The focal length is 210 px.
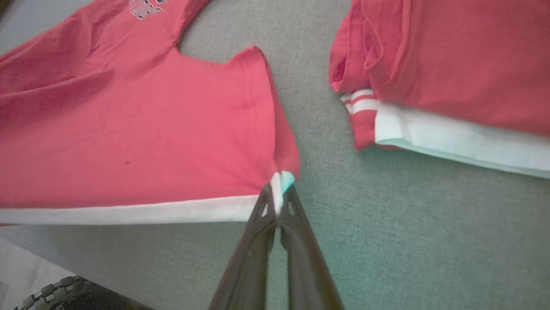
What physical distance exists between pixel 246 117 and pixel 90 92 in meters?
0.176

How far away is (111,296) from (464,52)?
33.3 cm

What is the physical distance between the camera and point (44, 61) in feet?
0.702

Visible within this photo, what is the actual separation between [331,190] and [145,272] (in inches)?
6.90

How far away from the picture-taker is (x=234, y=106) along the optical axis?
0.181m

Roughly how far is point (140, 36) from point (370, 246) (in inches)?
11.61

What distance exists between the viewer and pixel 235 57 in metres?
0.191

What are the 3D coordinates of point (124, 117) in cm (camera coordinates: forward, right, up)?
(20.0, -14.5, 5.2)

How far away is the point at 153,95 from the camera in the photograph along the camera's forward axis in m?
0.203

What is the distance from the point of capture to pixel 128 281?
7.42 inches

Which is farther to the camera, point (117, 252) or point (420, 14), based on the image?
point (117, 252)

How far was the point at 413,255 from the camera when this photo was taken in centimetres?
13.7

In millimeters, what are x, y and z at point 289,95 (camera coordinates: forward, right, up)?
(177, 12, 64)

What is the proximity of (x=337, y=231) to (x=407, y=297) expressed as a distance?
5.9 centimetres

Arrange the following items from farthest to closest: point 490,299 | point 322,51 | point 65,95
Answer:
1. point 65,95
2. point 322,51
3. point 490,299

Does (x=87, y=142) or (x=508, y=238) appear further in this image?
(x=87, y=142)

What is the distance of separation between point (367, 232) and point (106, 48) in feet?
1.030

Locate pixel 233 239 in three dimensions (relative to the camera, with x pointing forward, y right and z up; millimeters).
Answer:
(166, -33, -53)

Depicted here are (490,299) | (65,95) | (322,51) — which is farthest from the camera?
(65,95)

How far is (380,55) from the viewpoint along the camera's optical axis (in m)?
0.125

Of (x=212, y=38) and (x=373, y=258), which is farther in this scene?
(x=212, y=38)

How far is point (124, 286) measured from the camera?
7.46 inches

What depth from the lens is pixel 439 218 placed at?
137mm
